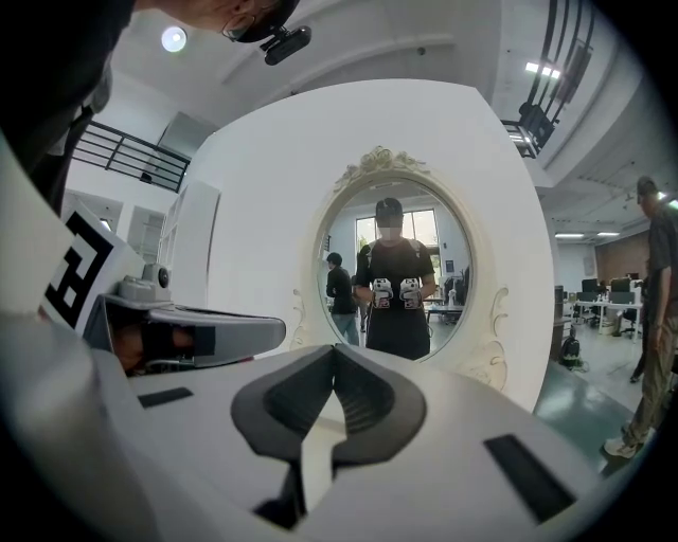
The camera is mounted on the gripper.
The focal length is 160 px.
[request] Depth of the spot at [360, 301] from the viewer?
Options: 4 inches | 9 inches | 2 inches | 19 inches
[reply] 19 inches
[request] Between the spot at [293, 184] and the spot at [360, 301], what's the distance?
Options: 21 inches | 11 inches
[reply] 21 inches
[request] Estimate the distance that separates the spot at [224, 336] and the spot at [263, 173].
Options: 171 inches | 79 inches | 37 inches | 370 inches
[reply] 37 inches
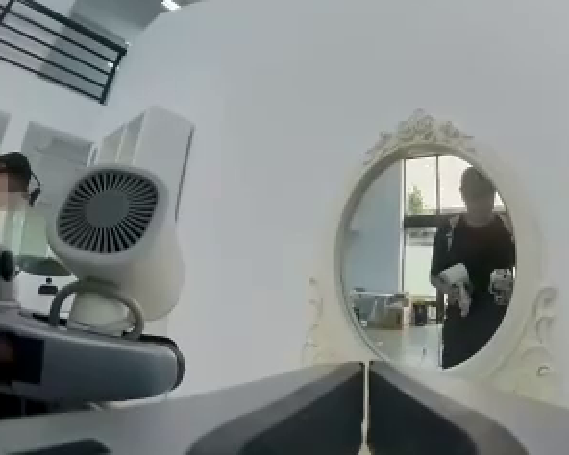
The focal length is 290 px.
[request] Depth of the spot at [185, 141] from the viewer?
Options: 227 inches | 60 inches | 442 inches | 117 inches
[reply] 60 inches
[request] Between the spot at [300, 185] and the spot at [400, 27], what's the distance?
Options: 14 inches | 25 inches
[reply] 25 inches
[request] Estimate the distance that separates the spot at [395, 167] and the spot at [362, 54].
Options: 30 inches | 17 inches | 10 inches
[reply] 17 inches
